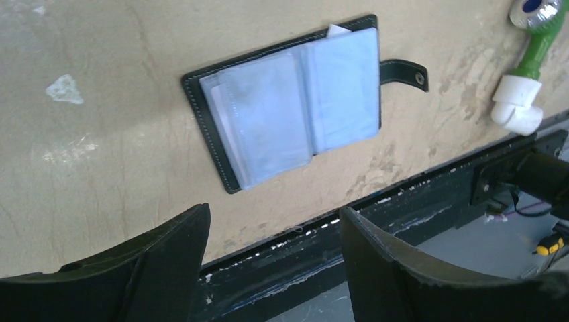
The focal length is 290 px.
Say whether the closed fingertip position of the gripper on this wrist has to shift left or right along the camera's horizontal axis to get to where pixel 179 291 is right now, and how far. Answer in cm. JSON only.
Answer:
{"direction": "left", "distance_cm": 3.2}

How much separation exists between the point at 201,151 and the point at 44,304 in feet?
0.59

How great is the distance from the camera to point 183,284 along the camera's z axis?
4.30 inches

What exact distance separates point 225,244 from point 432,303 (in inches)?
9.54

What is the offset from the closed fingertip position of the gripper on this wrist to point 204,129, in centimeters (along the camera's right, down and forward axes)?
(-5.2, -4.9, 5.9)

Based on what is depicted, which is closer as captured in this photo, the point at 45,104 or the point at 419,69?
the point at 45,104

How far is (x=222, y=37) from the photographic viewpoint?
0.19 m

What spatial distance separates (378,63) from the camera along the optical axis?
23.2cm

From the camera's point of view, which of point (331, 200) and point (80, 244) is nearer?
point (80, 244)

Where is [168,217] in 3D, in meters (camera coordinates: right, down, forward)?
(-0.099, 0.044, 0.236)

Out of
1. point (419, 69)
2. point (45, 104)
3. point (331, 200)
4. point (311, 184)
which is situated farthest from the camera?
point (331, 200)

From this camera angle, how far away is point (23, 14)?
0.479 ft

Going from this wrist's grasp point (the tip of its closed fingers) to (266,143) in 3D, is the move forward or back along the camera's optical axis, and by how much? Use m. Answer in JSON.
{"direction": "forward", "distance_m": 0.078}

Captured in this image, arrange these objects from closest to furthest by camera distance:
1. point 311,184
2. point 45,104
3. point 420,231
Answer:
point 45,104, point 311,184, point 420,231

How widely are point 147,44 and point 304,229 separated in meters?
0.22

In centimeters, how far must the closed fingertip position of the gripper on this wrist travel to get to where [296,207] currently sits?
14.6

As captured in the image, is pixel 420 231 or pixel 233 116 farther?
pixel 420 231

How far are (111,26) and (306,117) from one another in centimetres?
14.2

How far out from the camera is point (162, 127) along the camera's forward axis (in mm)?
201

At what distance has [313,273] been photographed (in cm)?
34.3

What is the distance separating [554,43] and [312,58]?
1.139ft

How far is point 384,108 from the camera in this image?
28.0 centimetres

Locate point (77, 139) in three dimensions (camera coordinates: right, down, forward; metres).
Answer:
(-0.134, -0.015, 0.181)

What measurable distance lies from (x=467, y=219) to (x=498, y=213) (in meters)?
0.07

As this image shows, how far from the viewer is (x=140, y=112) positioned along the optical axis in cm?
19.0

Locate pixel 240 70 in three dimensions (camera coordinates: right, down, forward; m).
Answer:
(-0.033, -0.063, 0.195)

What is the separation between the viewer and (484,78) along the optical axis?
0.33 m
